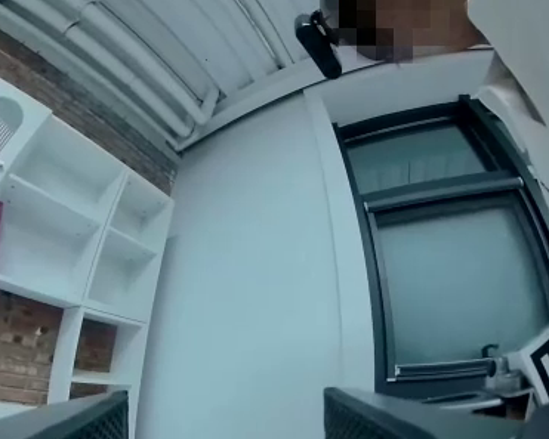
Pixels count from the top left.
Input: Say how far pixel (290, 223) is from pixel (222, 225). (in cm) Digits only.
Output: 38.1
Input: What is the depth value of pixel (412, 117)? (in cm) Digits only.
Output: 146.0
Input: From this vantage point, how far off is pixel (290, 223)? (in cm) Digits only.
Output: 96.2
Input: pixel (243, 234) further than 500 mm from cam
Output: Yep.
